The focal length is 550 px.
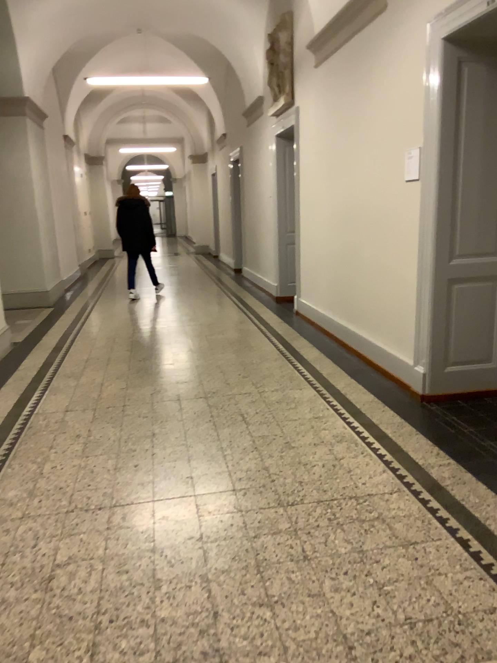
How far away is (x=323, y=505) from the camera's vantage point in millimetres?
2559

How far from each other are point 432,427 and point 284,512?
134 centimetres

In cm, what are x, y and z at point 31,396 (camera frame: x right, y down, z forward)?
(-168, 56, 424)

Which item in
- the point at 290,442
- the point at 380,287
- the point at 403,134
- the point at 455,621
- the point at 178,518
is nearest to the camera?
the point at 455,621

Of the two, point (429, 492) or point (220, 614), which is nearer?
point (220, 614)

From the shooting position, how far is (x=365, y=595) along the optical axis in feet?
6.39

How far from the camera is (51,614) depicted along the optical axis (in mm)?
1924

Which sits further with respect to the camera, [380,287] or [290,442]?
[380,287]

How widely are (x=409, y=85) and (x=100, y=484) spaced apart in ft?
10.4

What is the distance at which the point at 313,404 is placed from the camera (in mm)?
3863

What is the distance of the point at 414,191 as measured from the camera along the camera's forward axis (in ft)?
12.0

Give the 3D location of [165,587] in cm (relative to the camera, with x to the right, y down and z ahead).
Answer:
(-30, 98, 203)

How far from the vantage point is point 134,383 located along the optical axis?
4477mm

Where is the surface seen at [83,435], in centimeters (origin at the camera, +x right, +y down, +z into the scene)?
(-104, 70, 347)

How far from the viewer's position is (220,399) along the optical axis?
402cm

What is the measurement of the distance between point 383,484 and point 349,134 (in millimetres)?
3230

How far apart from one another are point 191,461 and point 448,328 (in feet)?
6.45

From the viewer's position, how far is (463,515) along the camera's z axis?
2410 millimetres

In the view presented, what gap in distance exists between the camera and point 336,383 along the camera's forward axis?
431cm

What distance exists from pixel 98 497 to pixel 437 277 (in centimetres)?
252

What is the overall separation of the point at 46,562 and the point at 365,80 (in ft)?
13.4

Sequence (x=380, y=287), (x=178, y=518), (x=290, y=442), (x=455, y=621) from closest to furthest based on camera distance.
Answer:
1. (x=455, y=621)
2. (x=178, y=518)
3. (x=290, y=442)
4. (x=380, y=287)

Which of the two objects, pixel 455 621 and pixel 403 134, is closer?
pixel 455 621
